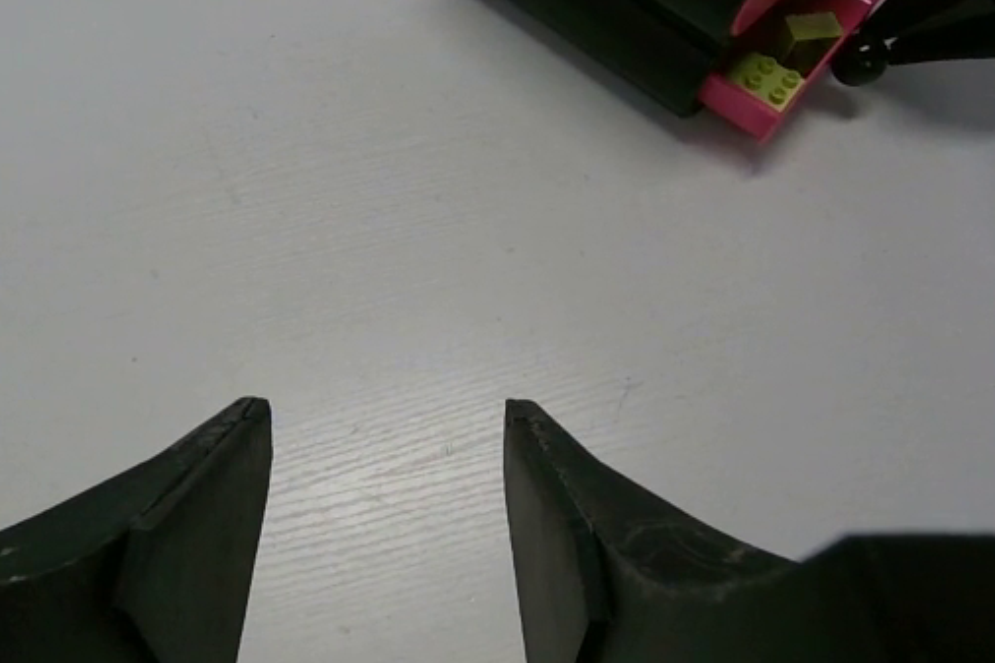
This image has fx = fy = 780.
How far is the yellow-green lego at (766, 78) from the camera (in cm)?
44.4
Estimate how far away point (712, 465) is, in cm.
38.8
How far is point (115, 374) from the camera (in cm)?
40.6
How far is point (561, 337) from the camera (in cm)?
41.8
